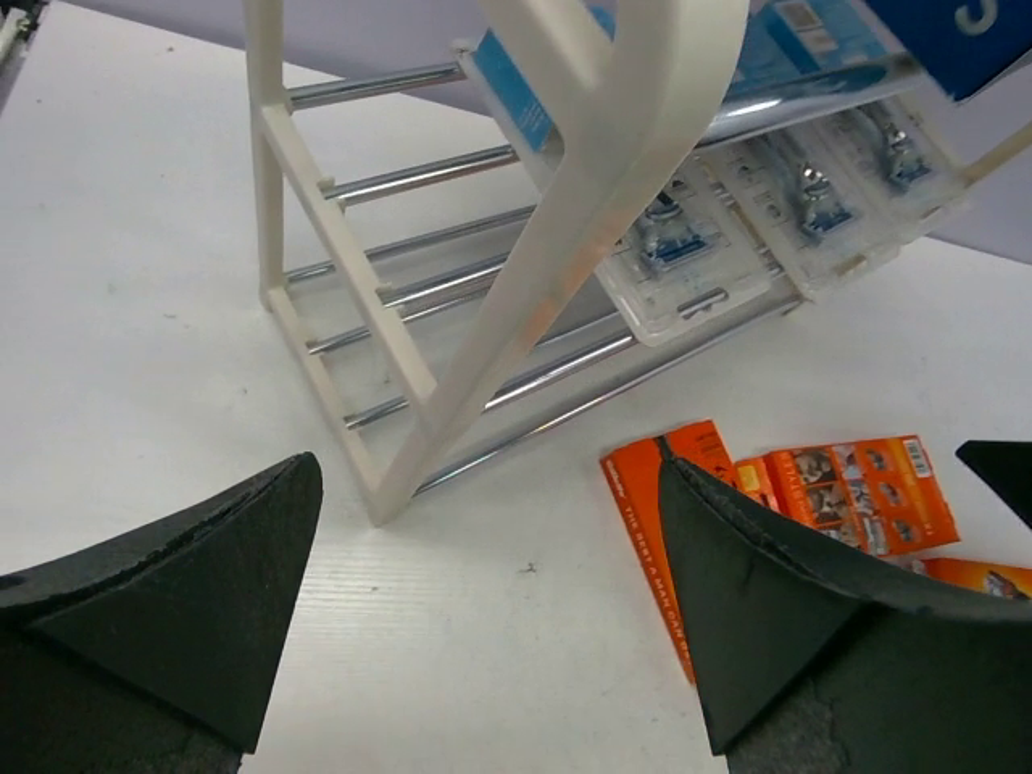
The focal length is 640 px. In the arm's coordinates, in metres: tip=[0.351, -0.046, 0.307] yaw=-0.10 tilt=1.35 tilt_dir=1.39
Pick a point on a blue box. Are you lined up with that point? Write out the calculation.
Blue box: pixel (973, 41)
Where the gripper would land, going straight down: (359, 609)
Gap right in the image ≈ 0.091 m
Gap up in the image ≈ 0.089 m
Image right, in the arm's axes = (cos(yaw), sin(yaw)) = (cos(-0.10), sin(-0.10)) = (0.995, -0.100)
Image up, in the arm's axes = (-sin(yaw), cos(yaw)) = (0.100, 0.995)
Move = gap right × image right + gap up × image up = 0.091 × (0.995, -0.100) + 0.089 × (0.100, 0.995) = (0.099, 0.079) m
Goal = tip + move = (0.351, -0.046) + (0.099, 0.079) = (0.450, 0.033) m
Distance to move = √(0.099² + 0.079²) = 0.127 m
Lined up (within 0.02 m)? 0.127 ≥ 0.02, so no
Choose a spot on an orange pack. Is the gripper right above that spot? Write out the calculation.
Orange pack: pixel (632, 466)
Where the gripper would land, going straight down: (359, 609)
Gap right in the image ≈ 0.187 m
Gap up in the image ≈ 0.109 m
Image right, in the arm's axes = (cos(yaw), sin(yaw)) = (cos(-0.10), sin(-0.10)) = (0.995, -0.100)
Image up, in the arm's axes = (-sin(yaw), cos(yaw)) = (0.100, 0.995)
Move = gap right × image right + gap up × image up = 0.187 × (0.995, -0.100) + 0.109 × (0.100, 0.995) = (0.197, 0.090) m
Goal = tip + move = (0.351, -0.046) + (0.197, 0.090) = (0.548, 0.044) m
Distance to move = √(0.197² + 0.090²) = 0.217 m
Lined up (within 0.02 m)? 0.217 ≥ 0.02, so no
